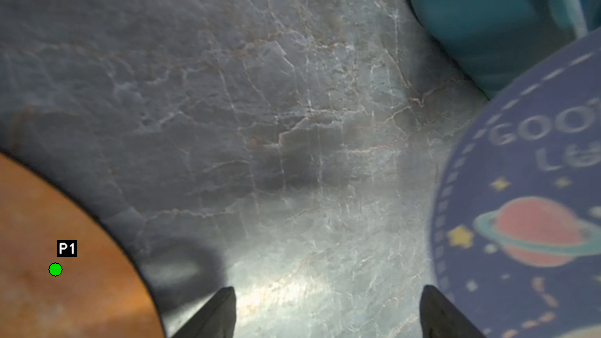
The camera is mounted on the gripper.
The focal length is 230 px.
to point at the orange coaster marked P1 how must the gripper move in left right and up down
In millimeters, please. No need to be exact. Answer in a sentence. In the wrist camera view, aligning the jaws with the orange coaster marked P1 takes a move of 81 millimetres left and 31 millimetres up.
